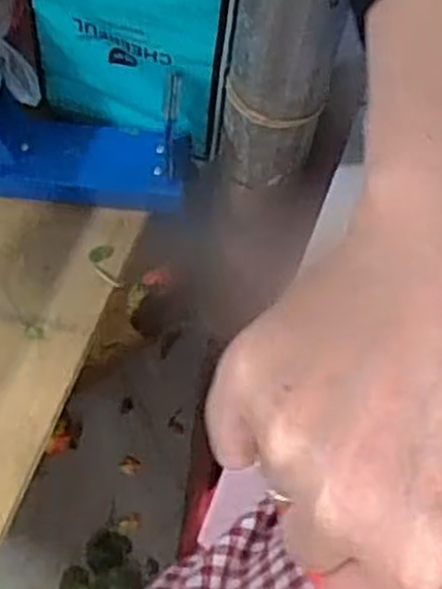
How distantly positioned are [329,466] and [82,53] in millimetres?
489

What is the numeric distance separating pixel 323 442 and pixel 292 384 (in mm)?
16

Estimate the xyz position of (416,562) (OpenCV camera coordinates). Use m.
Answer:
(0.044, 0.060, 0.193)

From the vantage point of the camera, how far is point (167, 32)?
0.555 m

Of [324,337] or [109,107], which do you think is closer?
[324,337]

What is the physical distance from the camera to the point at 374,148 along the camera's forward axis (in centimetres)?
23.0

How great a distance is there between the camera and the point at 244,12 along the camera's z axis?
515 millimetres

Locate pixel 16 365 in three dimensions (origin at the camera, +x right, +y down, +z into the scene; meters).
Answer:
(-0.147, 0.050, 0.604)

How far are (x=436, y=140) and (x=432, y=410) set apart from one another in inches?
2.84

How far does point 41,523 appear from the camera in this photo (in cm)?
86.4

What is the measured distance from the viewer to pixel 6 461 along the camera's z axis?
58.0 cm

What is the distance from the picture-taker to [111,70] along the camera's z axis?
62.1 centimetres

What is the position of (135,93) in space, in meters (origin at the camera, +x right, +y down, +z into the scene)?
(-0.067, -0.159, 0.638)

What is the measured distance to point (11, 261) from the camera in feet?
2.095

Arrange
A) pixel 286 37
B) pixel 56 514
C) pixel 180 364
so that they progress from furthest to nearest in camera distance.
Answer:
pixel 180 364 > pixel 56 514 > pixel 286 37

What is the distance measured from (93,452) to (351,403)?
73.4 centimetres

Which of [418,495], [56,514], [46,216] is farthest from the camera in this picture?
[56,514]

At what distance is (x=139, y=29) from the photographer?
0.559 m

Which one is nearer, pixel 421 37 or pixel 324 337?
pixel 324 337

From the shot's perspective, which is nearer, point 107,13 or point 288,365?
point 288,365

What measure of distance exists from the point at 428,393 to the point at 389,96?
88mm

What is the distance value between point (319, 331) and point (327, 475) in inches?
1.35

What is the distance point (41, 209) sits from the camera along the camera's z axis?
0.651m
